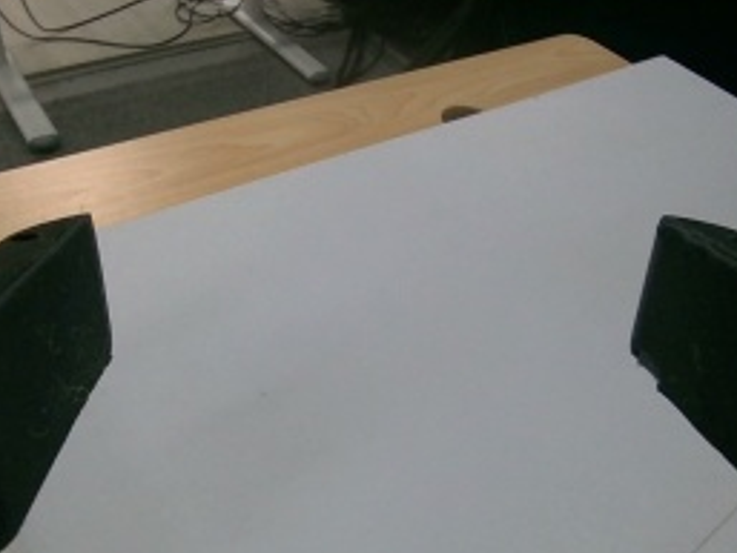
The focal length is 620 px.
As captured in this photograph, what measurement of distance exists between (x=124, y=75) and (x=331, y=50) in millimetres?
662

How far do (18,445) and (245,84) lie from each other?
1.837m

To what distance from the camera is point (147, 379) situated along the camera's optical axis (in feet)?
0.922

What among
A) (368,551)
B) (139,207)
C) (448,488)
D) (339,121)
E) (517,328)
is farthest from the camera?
(339,121)

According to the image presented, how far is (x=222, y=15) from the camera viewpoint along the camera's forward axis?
2052mm

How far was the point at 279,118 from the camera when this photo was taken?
1.608 ft

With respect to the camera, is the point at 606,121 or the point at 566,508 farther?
the point at 606,121

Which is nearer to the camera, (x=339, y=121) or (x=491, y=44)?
(x=339, y=121)

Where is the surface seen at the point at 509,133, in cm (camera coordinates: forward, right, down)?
(49.1, 10.7, -11.0)

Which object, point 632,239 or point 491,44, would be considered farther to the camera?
point 491,44

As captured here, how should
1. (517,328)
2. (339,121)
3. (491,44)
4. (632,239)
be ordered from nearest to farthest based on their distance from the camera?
(517,328) → (632,239) → (339,121) → (491,44)

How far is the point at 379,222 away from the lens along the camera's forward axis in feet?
1.275

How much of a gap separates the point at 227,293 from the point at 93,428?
0.098 metres

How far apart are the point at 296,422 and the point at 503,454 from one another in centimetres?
9.6

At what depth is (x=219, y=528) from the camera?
9.42 inches

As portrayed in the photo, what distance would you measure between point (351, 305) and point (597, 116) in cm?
32.0

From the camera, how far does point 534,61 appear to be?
641 millimetres

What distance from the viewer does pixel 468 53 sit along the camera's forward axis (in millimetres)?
1639

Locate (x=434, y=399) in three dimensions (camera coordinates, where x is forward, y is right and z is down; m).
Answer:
(0.301, 0.031, 0.060)

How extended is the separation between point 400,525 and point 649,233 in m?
0.281

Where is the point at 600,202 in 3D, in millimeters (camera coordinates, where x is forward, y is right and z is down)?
(445, 161, -52)

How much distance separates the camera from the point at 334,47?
2042 millimetres

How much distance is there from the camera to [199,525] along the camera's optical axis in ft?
0.782
